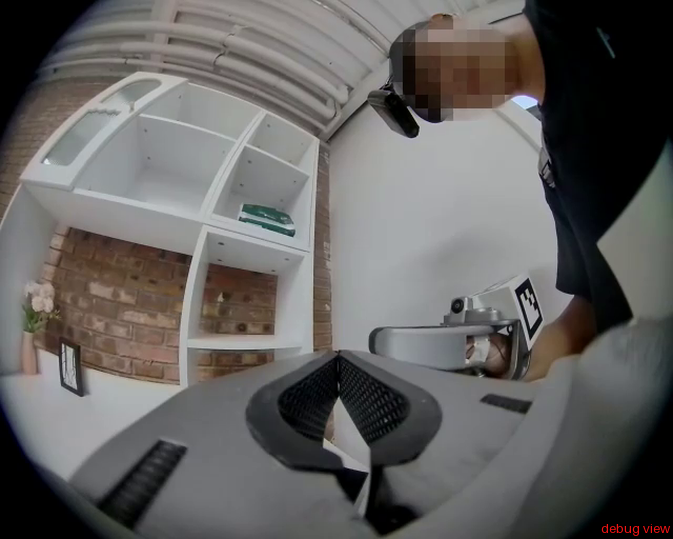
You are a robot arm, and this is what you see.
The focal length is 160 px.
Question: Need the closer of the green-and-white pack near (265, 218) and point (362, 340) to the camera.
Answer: The green-and-white pack near (265, 218).

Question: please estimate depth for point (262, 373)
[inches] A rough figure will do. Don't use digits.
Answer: Three inches.

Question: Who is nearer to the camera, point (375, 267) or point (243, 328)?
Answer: Point (243, 328).

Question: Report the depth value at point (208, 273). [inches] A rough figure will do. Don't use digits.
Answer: Twenty inches.

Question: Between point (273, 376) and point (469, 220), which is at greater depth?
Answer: Point (469, 220).

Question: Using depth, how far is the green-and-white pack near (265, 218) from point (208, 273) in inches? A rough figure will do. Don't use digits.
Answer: Fourteen inches.

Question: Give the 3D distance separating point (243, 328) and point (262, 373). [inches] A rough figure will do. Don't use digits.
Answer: Twenty-four inches.

